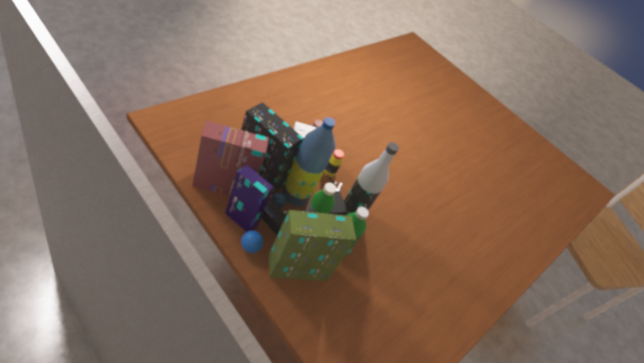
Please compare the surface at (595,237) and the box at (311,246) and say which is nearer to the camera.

The box at (311,246)

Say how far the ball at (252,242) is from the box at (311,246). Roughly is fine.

0.2 metres

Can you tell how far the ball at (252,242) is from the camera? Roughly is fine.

1.2 metres

